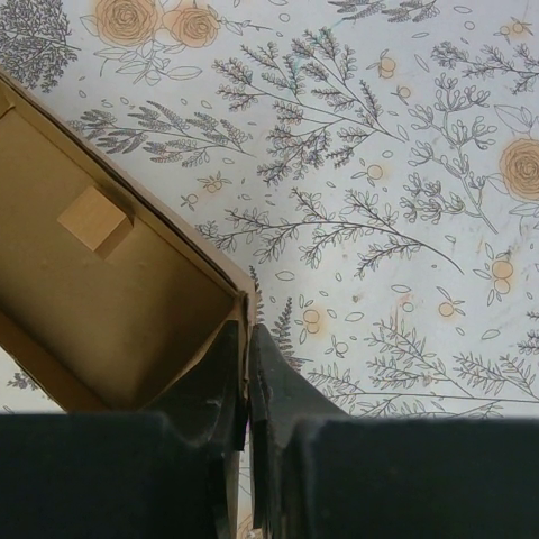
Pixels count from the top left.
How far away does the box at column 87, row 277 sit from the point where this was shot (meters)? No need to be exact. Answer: roughly 0.26m
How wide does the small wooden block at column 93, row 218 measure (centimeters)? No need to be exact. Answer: roughly 3cm
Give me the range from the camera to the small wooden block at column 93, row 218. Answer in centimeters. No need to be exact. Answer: roughly 25cm
